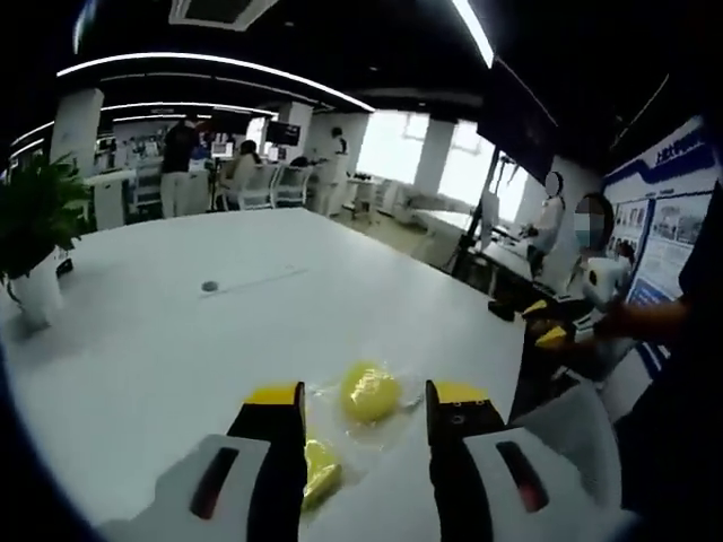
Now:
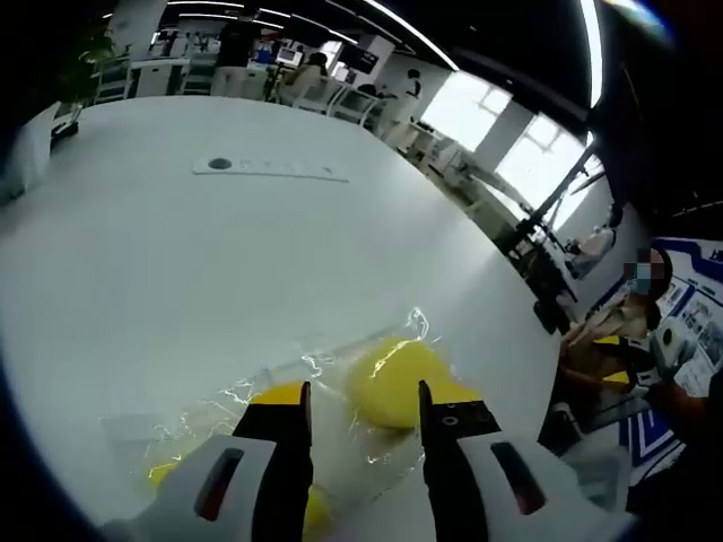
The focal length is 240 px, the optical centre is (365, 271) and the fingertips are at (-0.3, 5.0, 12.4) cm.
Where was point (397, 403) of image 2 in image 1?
[379, 403]
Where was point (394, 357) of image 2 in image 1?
[369, 376]
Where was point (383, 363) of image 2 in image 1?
[361, 382]
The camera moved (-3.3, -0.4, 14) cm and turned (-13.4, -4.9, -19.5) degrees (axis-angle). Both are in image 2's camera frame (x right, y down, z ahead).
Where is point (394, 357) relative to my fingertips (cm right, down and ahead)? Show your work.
In image 1: (369, 376)
Lens distortion: too large to triangulate
Depth by eye: about 17.3 cm
Right of the camera: about 2.2 cm
Down from the camera: about 6.6 cm
Offset = (right, down, depth) - fingertips = (2.2, 6.6, 17.3) - (-0.3, 5.0, 12.4) = (2.5, 1.6, 4.9) cm
Would closing now pinch that exact spot? no
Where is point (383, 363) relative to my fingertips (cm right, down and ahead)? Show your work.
In image 1: (361, 382)
Lens distortion: too large to triangulate
Depth by eye: about 16.7 cm
Right of the camera: about 1.3 cm
Down from the camera: about 6.8 cm
Offset = (right, down, depth) - fingertips = (1.3, 6.8, 16.7) - (-0.3, 5.0, 12.4) = (1.6, 1.8, 4.3) cm
Would closing now pinch that exact spot? no
